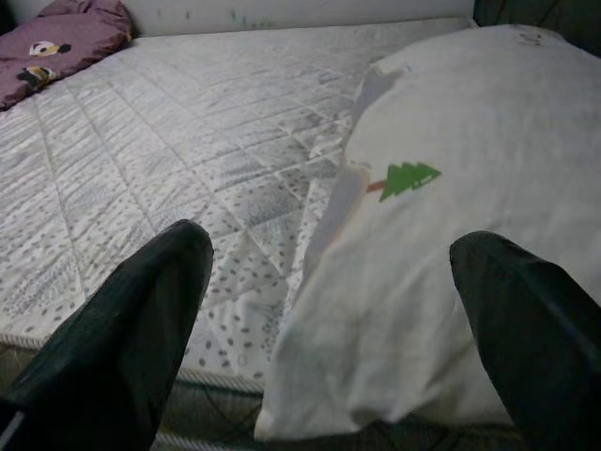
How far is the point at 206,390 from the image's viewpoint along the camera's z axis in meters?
0.334

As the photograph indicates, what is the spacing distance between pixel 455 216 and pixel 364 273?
0.074 m

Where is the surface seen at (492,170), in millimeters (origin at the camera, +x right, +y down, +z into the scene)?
(137, -38, 273)

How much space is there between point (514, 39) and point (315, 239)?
338 millimetres

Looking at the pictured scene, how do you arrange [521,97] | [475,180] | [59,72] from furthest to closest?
[59,72] → [521,97] → [475,180]

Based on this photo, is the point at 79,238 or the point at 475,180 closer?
the point at 475,180

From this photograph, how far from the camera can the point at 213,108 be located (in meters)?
0.841

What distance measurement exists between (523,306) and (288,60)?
1114 millimetres

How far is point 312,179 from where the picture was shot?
58.2 centimetres

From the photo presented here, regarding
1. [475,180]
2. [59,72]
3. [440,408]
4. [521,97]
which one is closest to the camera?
[440,408]

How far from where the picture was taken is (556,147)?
27.4 cm

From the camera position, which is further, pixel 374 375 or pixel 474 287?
pixel 374 375

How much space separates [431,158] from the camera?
304 millimetres

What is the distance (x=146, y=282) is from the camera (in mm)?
69

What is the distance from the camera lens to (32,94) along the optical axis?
3.511 ft

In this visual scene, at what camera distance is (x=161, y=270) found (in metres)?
0.073

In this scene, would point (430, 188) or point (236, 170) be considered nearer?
point (430, 188)

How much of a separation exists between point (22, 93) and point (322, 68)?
829 millimetres

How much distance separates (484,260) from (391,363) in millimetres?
184

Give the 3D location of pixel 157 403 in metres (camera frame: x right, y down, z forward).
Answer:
(-0.027, 0.034, 0.072)

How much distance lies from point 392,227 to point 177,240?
212 mm

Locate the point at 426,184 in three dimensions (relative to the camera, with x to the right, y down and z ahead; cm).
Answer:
(9.5, -2.9, 28.8)

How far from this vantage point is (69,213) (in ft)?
1.839
